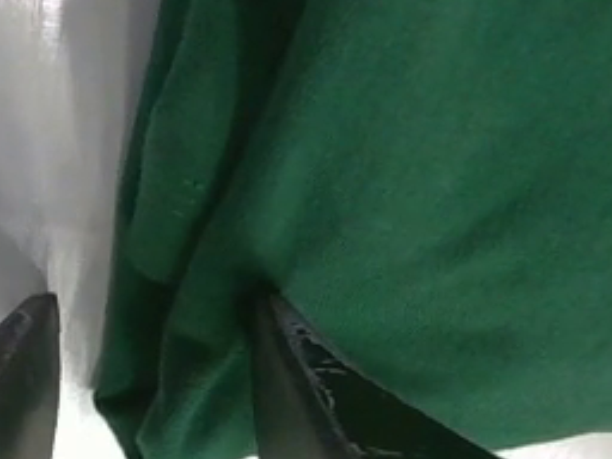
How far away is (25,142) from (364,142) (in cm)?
4.8

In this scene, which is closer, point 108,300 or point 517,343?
point 108,300

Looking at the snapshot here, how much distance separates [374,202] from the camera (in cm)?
14.2

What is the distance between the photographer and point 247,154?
0.432ft

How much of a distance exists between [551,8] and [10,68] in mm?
79

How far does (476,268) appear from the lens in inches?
6.51

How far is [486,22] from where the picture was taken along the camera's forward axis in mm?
136

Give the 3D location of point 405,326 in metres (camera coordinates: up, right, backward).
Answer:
(-0.016, 0.016, -0.166)

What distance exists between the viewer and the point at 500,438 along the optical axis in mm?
206

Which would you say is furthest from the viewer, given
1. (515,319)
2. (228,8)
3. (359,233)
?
(515,319)

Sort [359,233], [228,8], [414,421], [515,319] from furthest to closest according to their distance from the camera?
1. [515,319]
2. [359,233]
3. [228,8]
4. [414,421]

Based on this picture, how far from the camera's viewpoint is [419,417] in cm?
10.0

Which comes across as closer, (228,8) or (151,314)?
(228,8)

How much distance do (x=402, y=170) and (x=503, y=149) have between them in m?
0.02

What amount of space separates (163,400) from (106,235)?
0.03 m

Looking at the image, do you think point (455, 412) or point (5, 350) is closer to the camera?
point (5, 350)

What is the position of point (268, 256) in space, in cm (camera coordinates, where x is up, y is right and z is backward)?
(-0.4, -0.6, -14.1)

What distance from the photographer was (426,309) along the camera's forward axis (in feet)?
0.54

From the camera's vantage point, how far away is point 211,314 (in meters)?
0.14

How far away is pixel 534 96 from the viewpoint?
15.2 cm

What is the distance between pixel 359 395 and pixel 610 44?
0.08 meters

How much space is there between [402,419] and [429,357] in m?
0.08

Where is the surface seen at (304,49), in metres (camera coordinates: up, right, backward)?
(0.024, -0.001, -0.124)
